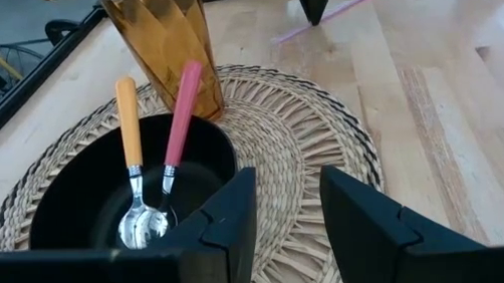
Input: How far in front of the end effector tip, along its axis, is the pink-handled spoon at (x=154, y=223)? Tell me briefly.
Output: Approximately 11.1 centimeters.
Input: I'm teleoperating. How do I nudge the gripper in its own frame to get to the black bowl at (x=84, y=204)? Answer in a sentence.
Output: The black bowl is 16.0 centimeters to the left, 11.0 centimeters down and 14.4 centimeters forward.
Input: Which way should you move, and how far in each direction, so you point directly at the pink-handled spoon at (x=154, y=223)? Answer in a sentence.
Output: The offset is 8.9 centimeters to the left and 10.4 centimeters down.
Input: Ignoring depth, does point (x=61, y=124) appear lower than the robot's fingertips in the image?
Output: No.
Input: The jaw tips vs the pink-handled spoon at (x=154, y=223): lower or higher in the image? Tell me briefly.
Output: In the image, the jaw tips appear higher than the pink-handled spoon at (x=154, y=223).
